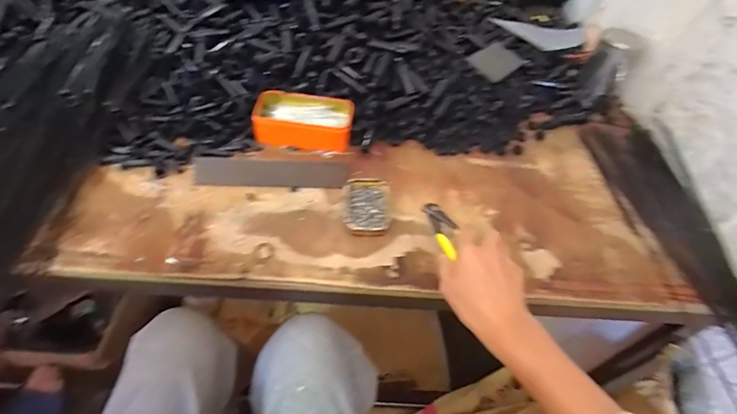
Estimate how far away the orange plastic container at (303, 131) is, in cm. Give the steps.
Edges: (251, 115), (351, 128)
True size ≈ 16.3 cm
Size in the image = √((351 − 251)² + (128 − 115)²) = 101 px
Focal length ≈ 400 px
Depth = focal length × true size ÷ size in the image = 400 × 16.3 ÷ 101 = 64.6 cm
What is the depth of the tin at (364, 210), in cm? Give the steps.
Edges: (367, 178), (367, 235)
True size ≈ 8.0 cm
Size in the image = 235 − 178 = 57 px
Depth = focal length × true size ÷ size in the image = 400 × 8.0 ÷ 57 = 56.1 cm
